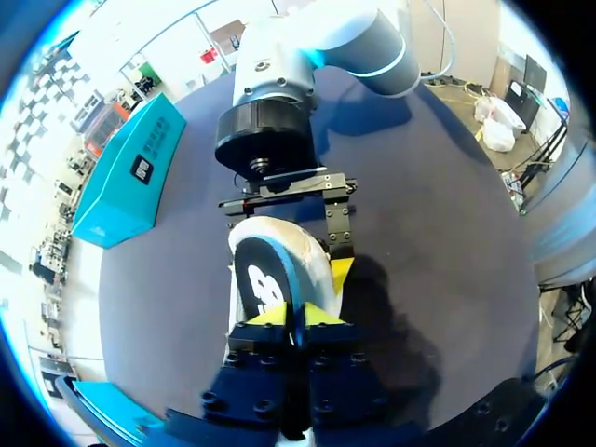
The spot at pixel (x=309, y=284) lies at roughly 0.116m from the camera.
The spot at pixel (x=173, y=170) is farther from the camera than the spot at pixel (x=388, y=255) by 0.179m.
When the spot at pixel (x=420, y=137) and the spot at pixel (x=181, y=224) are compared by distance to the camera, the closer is the spot at pixel (x=420, y=137).
